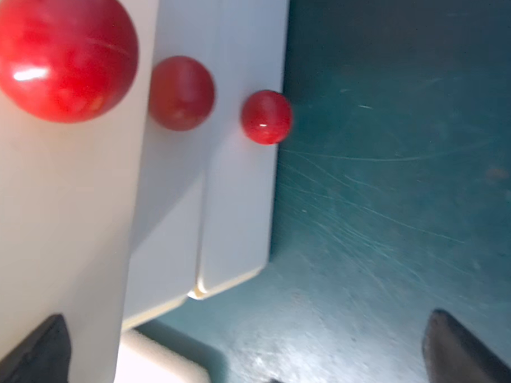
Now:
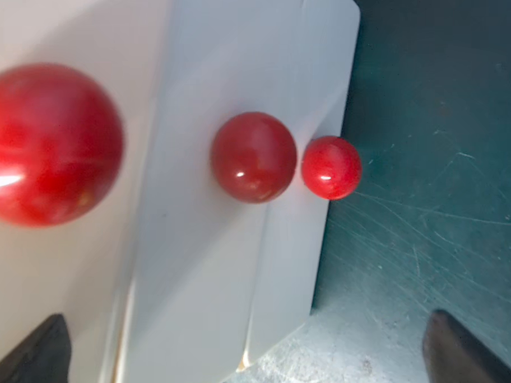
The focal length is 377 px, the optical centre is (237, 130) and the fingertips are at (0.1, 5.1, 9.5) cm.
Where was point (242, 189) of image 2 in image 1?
[171, 119]
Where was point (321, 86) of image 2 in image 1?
[256, 51]
